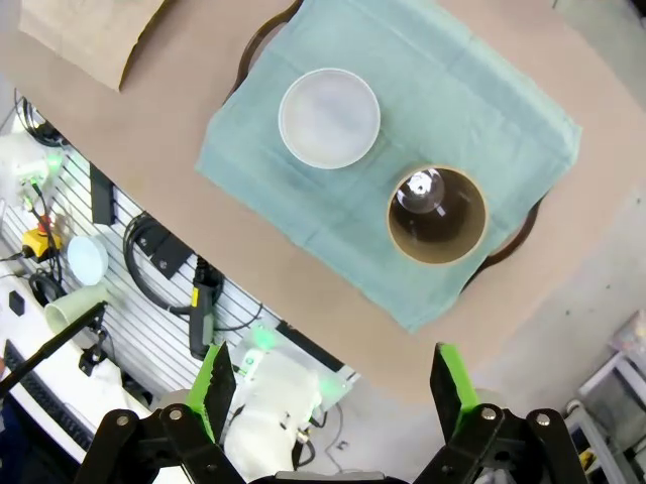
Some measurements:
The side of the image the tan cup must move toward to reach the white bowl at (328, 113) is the left.
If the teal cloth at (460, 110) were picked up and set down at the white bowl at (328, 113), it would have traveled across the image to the left.
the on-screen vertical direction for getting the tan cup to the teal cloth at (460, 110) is up
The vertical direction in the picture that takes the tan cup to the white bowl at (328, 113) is up.
